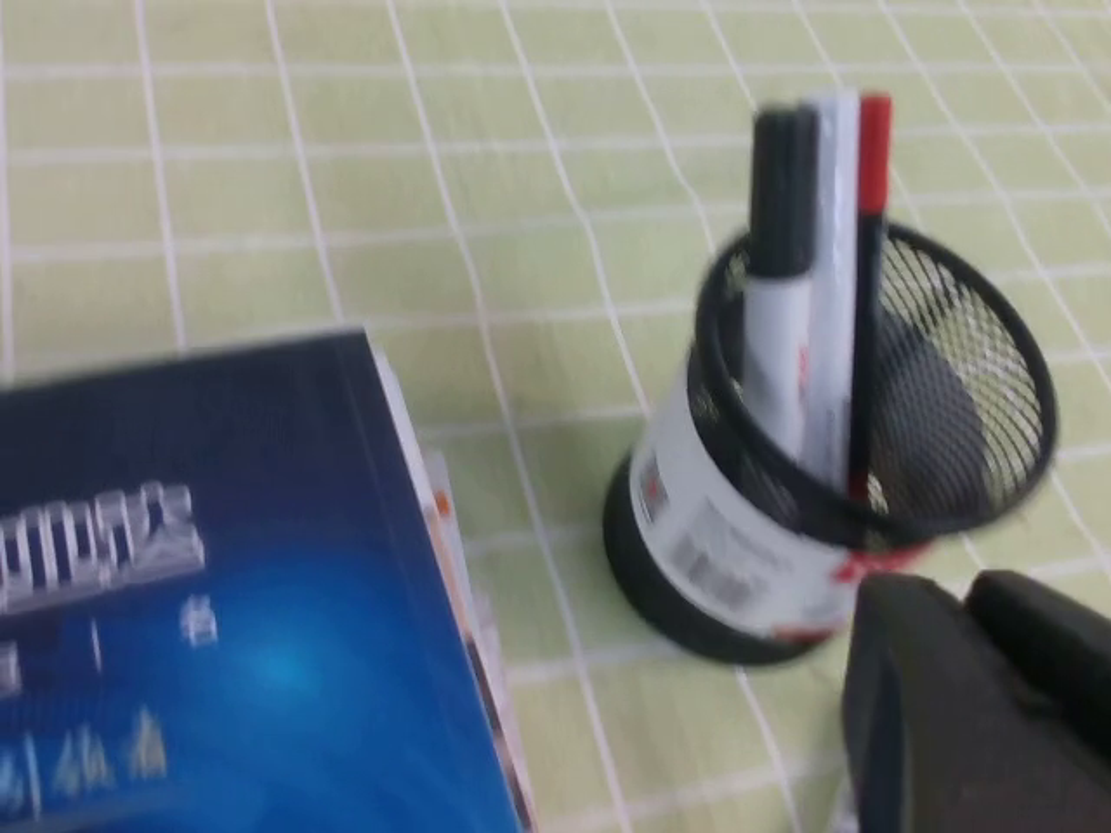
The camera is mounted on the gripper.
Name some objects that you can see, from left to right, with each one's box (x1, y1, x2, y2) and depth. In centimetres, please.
blue book: [0, 333, 519, 833], 22.5 cm
black mesh pen holder: [604, 224, 1057, 663], 26.0 cm
marker pen: [741, 106, 818, 460], 25.0 cm
marker pen: [802, 92, 859, 491], 25.7 cm
marker pen: [849, 94, 892, 498], 25.1 cm

